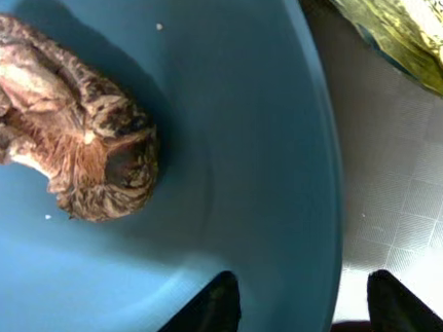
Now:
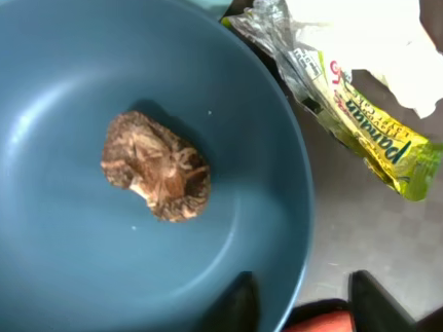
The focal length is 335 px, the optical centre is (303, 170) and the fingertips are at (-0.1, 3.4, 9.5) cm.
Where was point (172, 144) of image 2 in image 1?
[79, 86]
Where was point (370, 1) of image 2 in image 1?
out of view
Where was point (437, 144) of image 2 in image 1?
out of view
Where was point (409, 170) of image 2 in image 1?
out of view
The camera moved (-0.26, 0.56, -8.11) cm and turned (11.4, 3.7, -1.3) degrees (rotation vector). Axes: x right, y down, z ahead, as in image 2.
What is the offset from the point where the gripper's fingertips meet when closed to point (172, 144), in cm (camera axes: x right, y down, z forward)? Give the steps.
Match in image 1: (79, 86)
Lens distortion: small
With the camera's turn undone = (79, 86) rotated by (-11.4, -3.7, 1.3) degrees = (55, 147)
Disparity in x = 55 - 172 = -117 px
Pixels from centre = 55 - 303 = -248 px
Depth = (focal length * move right - pixels from centre * move ahead) / disparity = (335 * (-0.26) - (-248) * (-8.11)) / (-117) = (-87.1 - 2011.28) / (-117) = -2098.38 / (-117) = 17.9 cm
Right of the camera = (x - centre x) * depth / focal length = (172 - 303) * 17.9 / 335 = -7.0 cm
Down from the camera = (y - centre y) * depth / focal length = (144 - 170) * 17.9 / 335 = -1.4 cm
Offset = (right, down, depth) - fingertips = (-7.0, -1.4, 17.9) - (-0.1, 3.4, 9.5) = (-6.9, -4.8, 8.4) cm
Would closing now pinch that exact spot? no
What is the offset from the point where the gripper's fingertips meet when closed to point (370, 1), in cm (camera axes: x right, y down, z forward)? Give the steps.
Match in image 1: out of view, so can't triangulate
Estimated depth: about 16.4 cm
Right of the camera = (x - centre x) * depth / focal length = (370 - 303) * 16.4 / 335 = 3.3 cm
Down from the camera = (y - centre y) * depth / focal length = (1 - 170) * 16.4 / 335 = -8.3 cm
Offset = (right, down, depth) - fingertips = (3.3, -8.3, 16.4) - (-0.1, 3.4, 9.5) = (3.4, -11.7, 6.9) cm
Would closing now pinch that exact spot? no
